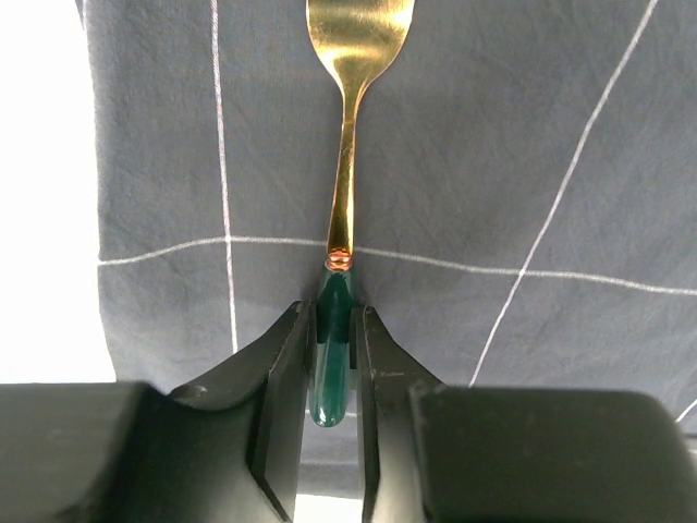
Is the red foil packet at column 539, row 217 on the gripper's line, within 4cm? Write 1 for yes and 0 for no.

I don't see a red foil packet.

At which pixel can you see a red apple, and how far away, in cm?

I don't see a red apple.

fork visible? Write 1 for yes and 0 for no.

1

